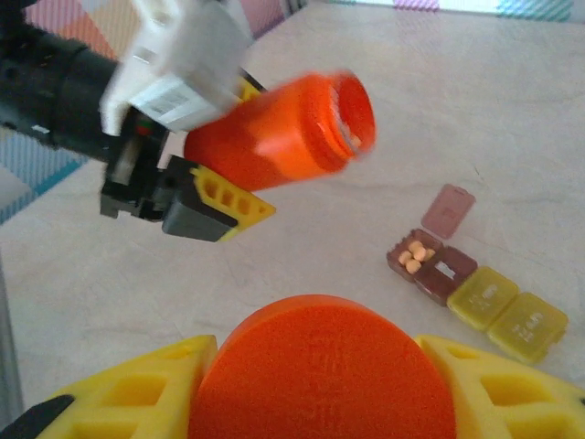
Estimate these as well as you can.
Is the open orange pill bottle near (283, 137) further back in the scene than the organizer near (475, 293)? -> No
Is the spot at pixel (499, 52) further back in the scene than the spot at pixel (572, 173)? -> Yes
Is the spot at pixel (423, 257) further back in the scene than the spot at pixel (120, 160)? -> Yes
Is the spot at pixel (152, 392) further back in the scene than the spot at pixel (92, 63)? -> No
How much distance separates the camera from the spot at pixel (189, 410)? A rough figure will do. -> Roughly 6 cm
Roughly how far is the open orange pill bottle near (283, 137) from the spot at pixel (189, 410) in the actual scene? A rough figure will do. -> Roughly 13 cm
